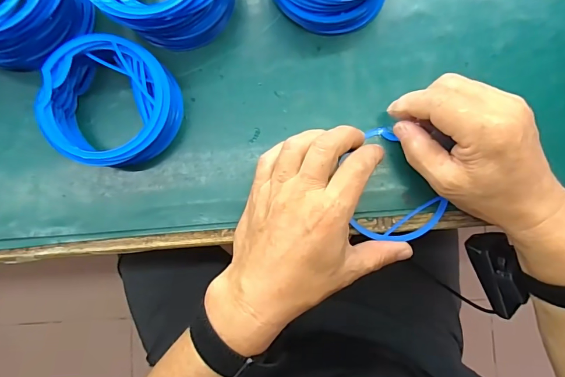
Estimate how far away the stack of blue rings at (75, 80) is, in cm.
31.1
